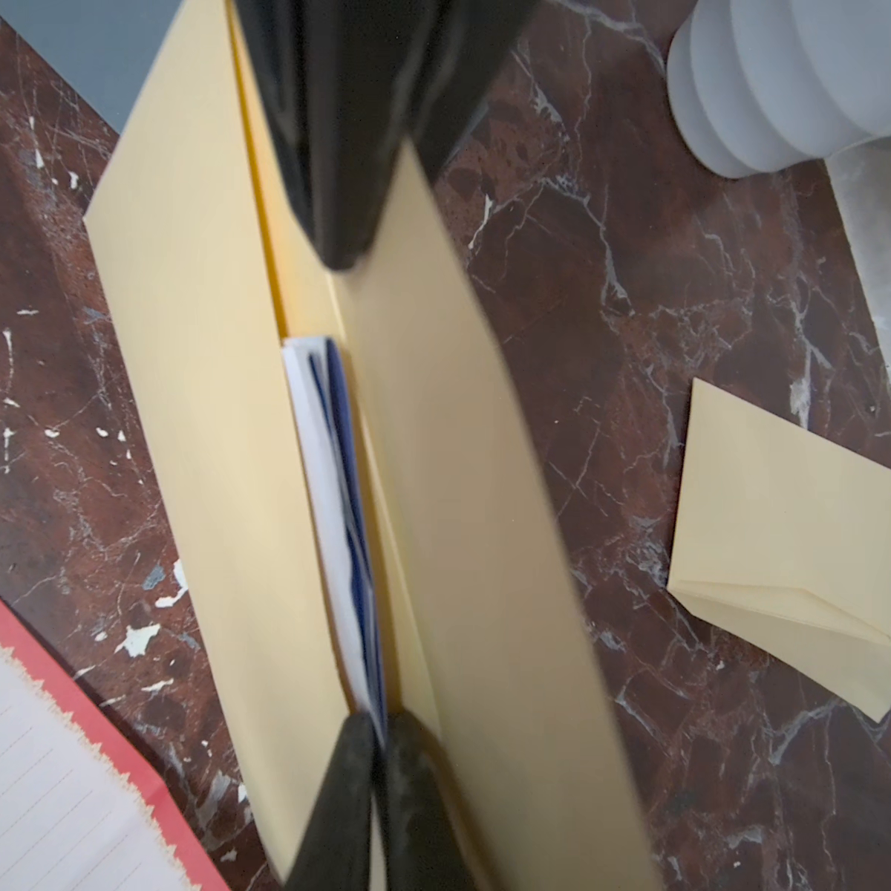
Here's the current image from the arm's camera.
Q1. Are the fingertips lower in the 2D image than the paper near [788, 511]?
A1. yes

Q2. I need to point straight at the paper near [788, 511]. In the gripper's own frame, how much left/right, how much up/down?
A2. right by 24.9 cm, down by 7.9 cm

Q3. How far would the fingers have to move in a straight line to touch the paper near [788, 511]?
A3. 32.5 cm

